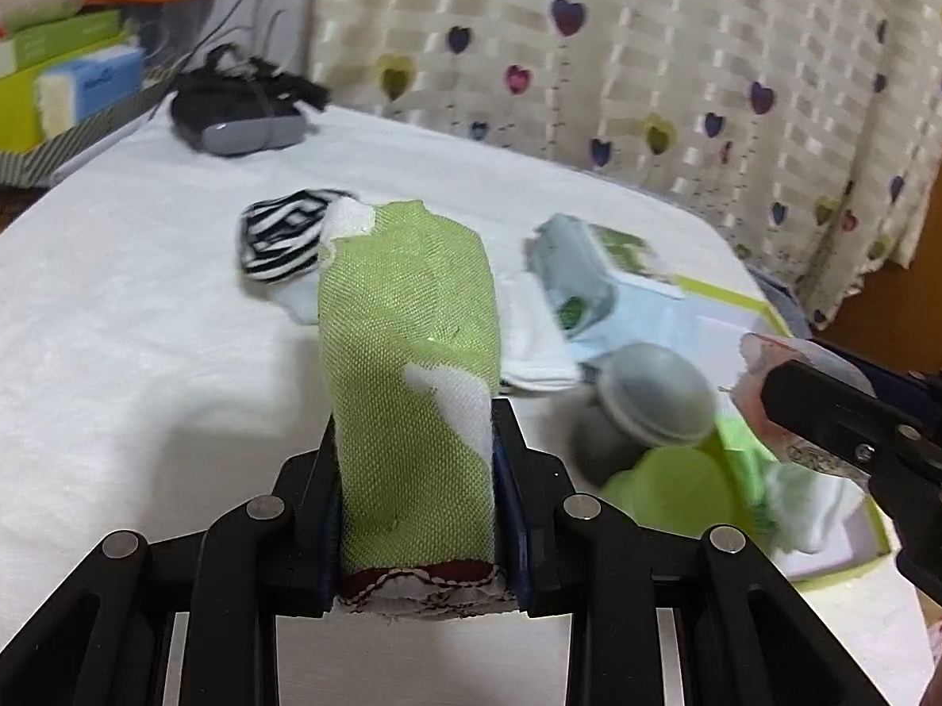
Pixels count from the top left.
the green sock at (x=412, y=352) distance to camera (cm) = 10
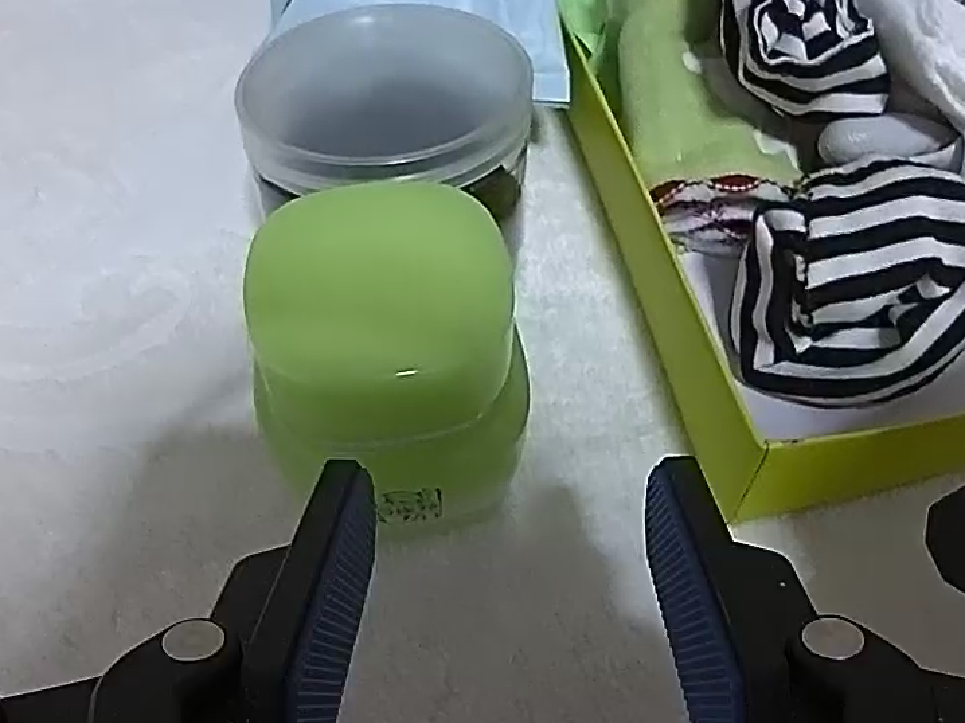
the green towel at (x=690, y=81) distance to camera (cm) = 22
